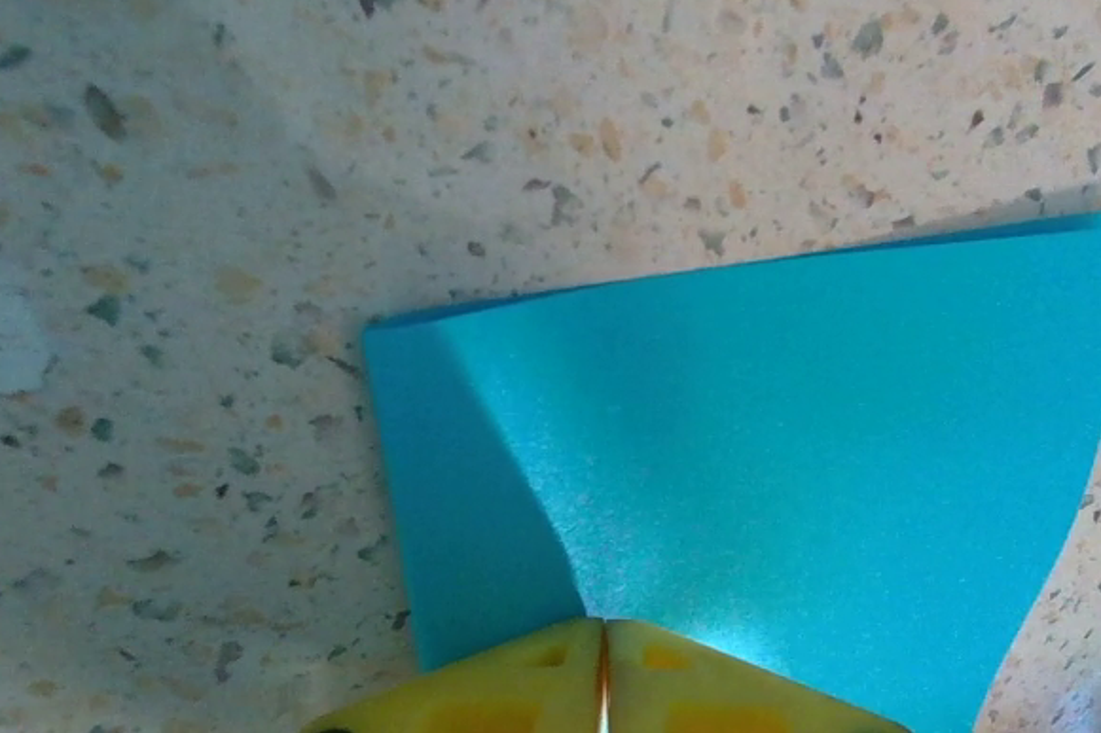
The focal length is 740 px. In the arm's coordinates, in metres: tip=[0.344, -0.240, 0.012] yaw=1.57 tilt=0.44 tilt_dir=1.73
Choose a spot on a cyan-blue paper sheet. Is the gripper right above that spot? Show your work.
Cyan-blue paper sheet: pixel (806, 463)
Going straight down, the gripper lands at: (602, 656)
Error right in the picture ≈ 0.028 m
Error up in the picture ≈ 0.022 m
Picture right, in the arm's axes = (cos(yaw), sin(yaw)) = (cos(1.57), sin(1.57)) = (0.001, 1.000)
Picture up, in the arm's axes = (-sin(yaw), cos(yaw)) = (-1.000, 0.001)
Move = error right * picture right + error up * picture up = 0.028 * (0.001, 1.000) + 0.022 * (-1.000, 0.001) = (-0.022, 0.028) m
New position = tip + move = (0.344, -0.240) + (-0.022, 0.028) = (0.322, -0.212) m
Distance to move = sqrt((-0.022)^2 + 0.028^2) = 0.036 m
Lined up (within 0.02 m)? 0.036 >= 0.02, so no
